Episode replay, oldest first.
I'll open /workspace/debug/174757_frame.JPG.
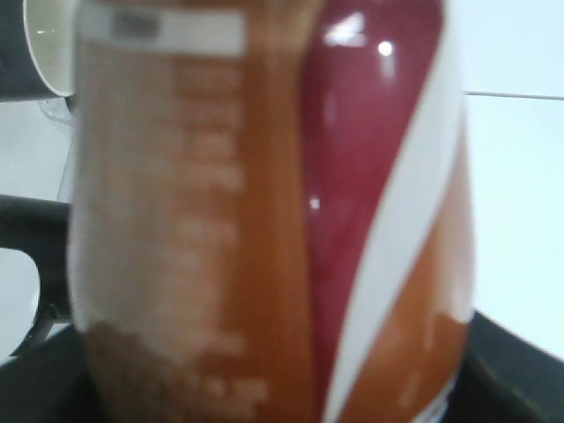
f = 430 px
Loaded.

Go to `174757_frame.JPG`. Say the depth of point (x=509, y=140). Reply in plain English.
Approximately 21.7 inches.

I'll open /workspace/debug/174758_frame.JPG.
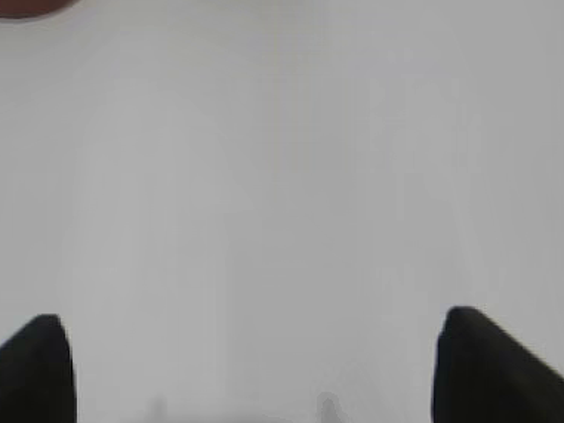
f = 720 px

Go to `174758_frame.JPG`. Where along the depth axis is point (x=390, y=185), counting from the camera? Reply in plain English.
Its depth is about 13.3 inches.

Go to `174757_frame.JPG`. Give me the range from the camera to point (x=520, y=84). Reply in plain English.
Its depth is about 22.1 inches.

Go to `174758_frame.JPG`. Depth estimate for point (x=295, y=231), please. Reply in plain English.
12.7 inches, roughly.

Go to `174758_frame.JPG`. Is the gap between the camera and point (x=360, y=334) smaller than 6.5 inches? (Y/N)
N.

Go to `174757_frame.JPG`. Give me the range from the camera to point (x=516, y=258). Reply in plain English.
It's 20.7 inches away.

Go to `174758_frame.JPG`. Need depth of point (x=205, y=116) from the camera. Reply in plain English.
The depth is 14.4 inches.

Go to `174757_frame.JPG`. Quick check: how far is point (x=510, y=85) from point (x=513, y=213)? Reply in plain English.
I get 6.5 inches.

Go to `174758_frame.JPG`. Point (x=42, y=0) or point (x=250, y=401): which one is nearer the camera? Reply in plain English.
Point (x=250, y=401), by the look of it.

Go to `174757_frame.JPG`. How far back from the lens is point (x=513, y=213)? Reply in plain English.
Depth: 21.1 inches.

